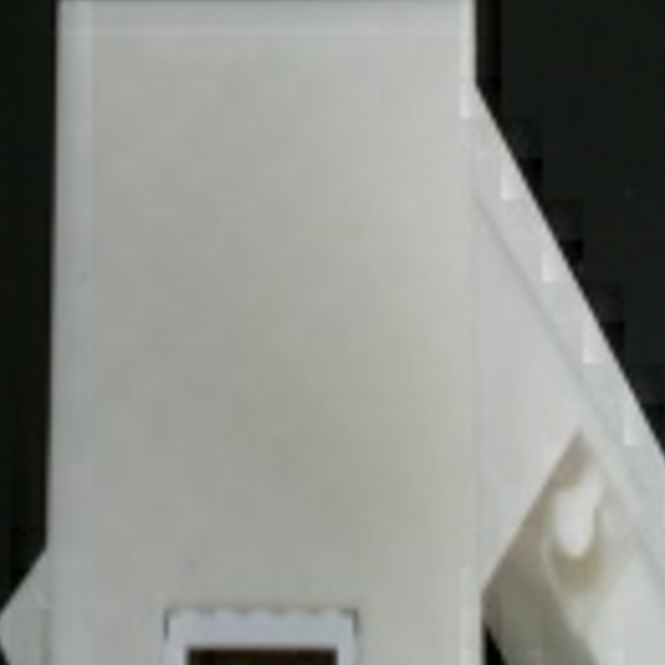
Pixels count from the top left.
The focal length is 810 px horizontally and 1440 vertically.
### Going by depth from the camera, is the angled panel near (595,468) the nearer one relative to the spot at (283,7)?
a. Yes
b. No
b

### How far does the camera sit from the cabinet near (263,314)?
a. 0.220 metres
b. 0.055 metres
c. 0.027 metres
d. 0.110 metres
d

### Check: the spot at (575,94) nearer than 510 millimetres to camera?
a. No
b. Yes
b

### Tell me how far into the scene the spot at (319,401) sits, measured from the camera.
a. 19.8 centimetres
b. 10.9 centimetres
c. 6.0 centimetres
b

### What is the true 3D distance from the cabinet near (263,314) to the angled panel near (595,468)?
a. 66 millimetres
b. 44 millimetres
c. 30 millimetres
a

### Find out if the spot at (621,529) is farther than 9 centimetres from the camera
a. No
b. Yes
b

